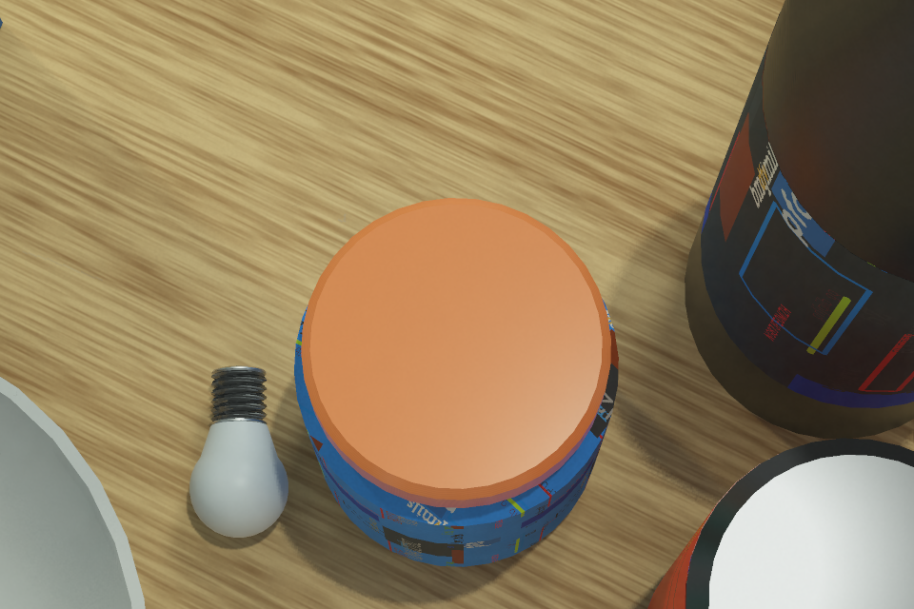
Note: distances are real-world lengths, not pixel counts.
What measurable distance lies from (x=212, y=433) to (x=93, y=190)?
0.254ft

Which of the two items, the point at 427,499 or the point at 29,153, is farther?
the point at 29,153

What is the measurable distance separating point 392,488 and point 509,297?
4.7 centimetres

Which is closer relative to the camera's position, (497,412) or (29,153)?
(497,412)

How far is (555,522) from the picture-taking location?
20.75 inches

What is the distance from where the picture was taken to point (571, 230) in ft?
1.849

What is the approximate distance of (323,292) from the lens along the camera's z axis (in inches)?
18.17

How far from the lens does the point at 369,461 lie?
1.485ft

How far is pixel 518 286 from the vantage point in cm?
46.2

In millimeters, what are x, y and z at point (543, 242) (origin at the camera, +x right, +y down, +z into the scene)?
(18, -13, 464)

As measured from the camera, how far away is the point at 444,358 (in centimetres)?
45.8

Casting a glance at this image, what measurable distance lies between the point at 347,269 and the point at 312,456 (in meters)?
0.099

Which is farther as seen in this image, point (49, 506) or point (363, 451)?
point (49, 506)

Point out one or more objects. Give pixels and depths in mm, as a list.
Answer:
- jar (456, 380): 457 mm

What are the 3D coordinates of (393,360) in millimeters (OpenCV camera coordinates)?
(-13, 12, 458)

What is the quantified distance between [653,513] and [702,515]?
12 mm

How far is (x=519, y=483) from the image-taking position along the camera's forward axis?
1.486 feet

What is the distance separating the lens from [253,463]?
1.727 feet
